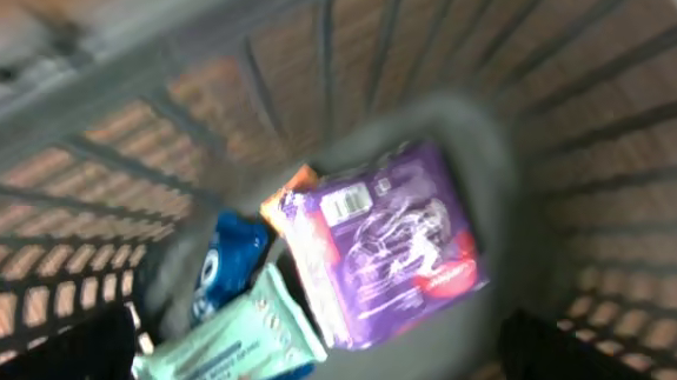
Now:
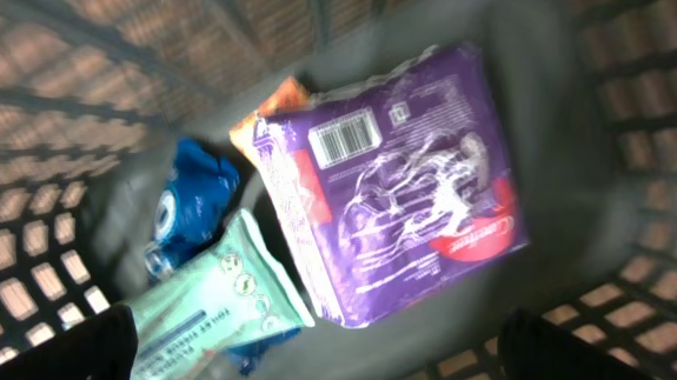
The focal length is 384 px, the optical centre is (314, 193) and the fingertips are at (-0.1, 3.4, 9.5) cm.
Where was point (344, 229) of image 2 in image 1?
[348, 267]
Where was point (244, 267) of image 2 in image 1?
[271, 307]
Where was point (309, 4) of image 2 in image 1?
[320, 113]
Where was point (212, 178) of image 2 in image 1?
[247, 238]
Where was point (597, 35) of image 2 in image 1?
[525, 131]
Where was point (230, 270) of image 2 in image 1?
[260, 309]
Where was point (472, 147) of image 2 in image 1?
[436, 208]
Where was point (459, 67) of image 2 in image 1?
[423, 154]
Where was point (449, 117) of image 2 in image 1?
[418, 187]
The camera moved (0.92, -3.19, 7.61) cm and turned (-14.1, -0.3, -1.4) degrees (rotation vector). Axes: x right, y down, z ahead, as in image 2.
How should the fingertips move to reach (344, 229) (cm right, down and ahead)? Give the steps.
Match in image 1: (348, 267)
Lens distortion: small
With the camera's turn undone = (348, 267) rotated by (14.1, 0.3, 1.4) degrees = (349, 172)
Disparity in y = 172 − 229 = -57 px
Pixels from centre = 172 − 193 = -21 px
Depth = (focal length × move down − pixels from centre × move ahead) ÷ disparity = (384 × (-3.19) − (-21) × 7.61) ÷ (-57) = (-1224.96 − (-159.81)) ÷ (-57) = -1065.15 ÷ (-57) = 18.7 cm
Right of the camera = (x − centre x) × depth ÷ focal length = (344 − 314) × 18.7 ÷ 384 = 1.5 cm
Down from the camera = (y − centre y) × depth ÷ focal length = (229 − 193) × 18.7 ÷ 384 = 1.8 cm
From the fingertips = (right, down, depth) − fingertips = (1.5, 1.8, 18.7) − (-0.1, 3.4, 9.5) = (1.6, -1.6, 9.2) cm
Between the fingers? no
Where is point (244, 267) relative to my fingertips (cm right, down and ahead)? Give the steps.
Match in image 1: (271, 307)
Lens distortion: small
With the camera's turn undone = (271, 307) rotated by (14.1, 0.3, 1.4) degrees = (273, 208)
Disparity in y = 208 − 267 = -59 px
Pixels from centre = 208 − 193 = 15 px
Depth = (focal length × move down − pixels from centre × move ahead) ÷ disparity = (384 × (-3.19) − 15 × 7.61) ÷ (-59) = (-1224.96 − 114.15) ÷ (-59) = -1339.11 ÷ (-59) = 22.7 cm
Right of the camera = (x − centre x) × depth ÷ focal length = (244 − 314) × 22.7 ÷ 384 = -4.1 cm
Down from the camera = (y − centre y) × depth ÷ focal length = (267 − 193) × 22.7 ÷ 384 = 4.4 cm
From the fingertips = (right, down, depth) − fingertips = (-4.1, 4.4, 22.7) − (-0.1, 3.4, 9.5) = (-4.0, 1.0, 13.2) cm
Between the fingers? no
